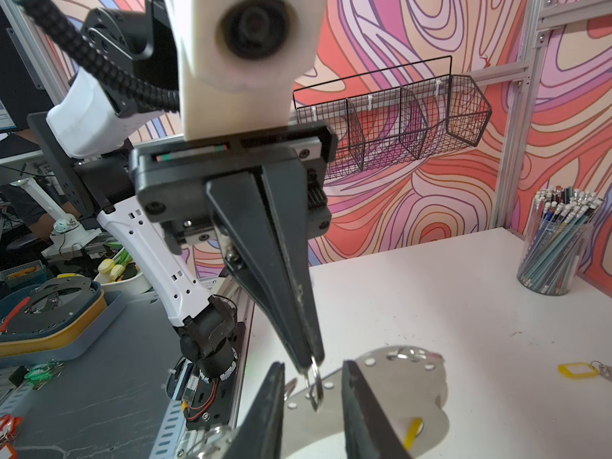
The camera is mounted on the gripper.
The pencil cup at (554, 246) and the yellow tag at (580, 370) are 0.194 metres apart.
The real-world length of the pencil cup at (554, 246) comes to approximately 0.144 metres.
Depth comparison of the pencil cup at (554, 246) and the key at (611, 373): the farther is the pencil cup.
